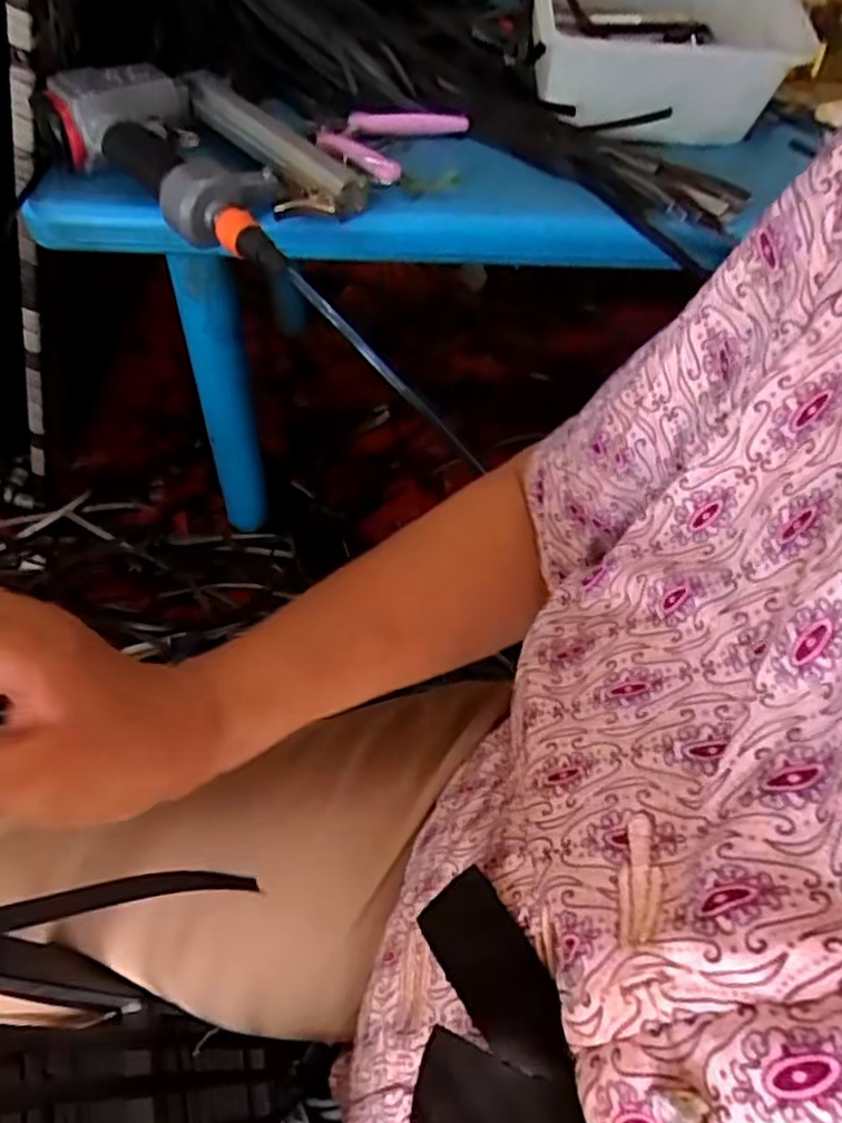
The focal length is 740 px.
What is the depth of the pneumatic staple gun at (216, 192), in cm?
56.4
